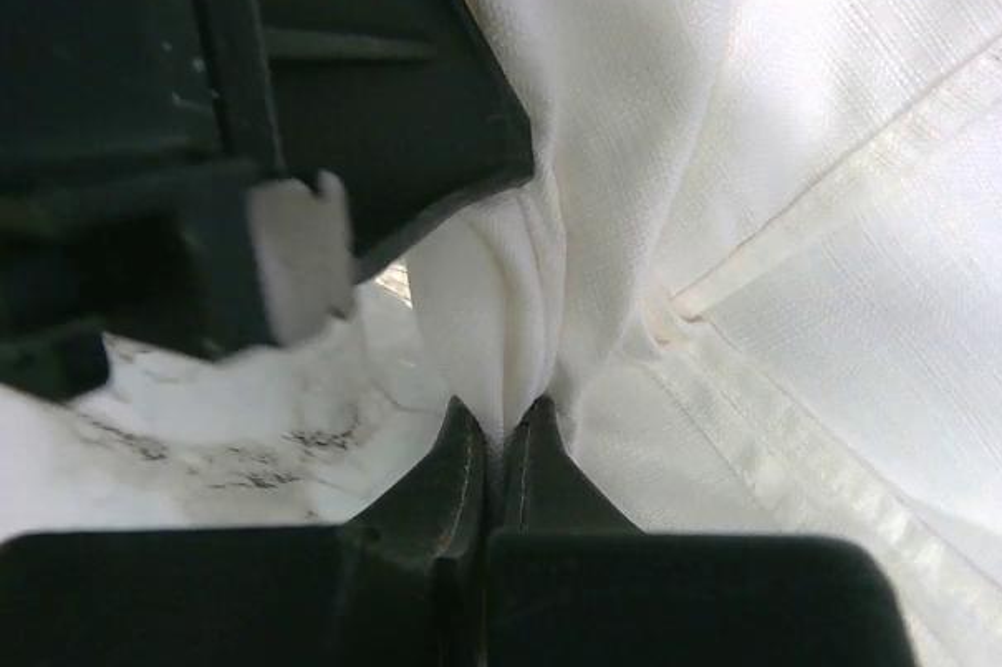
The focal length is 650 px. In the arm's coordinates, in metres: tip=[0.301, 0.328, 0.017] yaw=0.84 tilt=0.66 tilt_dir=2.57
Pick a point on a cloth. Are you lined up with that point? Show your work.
Cloth: pixel (770, 270)
Where the gripper would land if lowered vertically: (512, 404)
Gap right in the picture ≈ 0.058 m
Gap up in the picture ≈ 0.032 m
Picture right, in the arm's axes = (cos(yaw), sin(yaw)) = (cos(0.84), sin(0.84)) = (0.667, 0.745)
Picture up, in the arm's axes = (-sin(yaw), cos(yaw)) = (-0.745, 0.667)
Move = gap right × picture right + gap up × picture up = 0.058 × (0.667, 0.745) + 0.032 × (-0.745, 0.667) = (0.015, 0.065) m
New position = tip + move = (0.301, 0.328) + (0.015, 0.065) = (0.316, 0.393) m
Distance to move = √(0.015² + 0.065²) = 0.067 m
Lined up (within 0.02 m)? 0.067 ≥ 0.02, so no
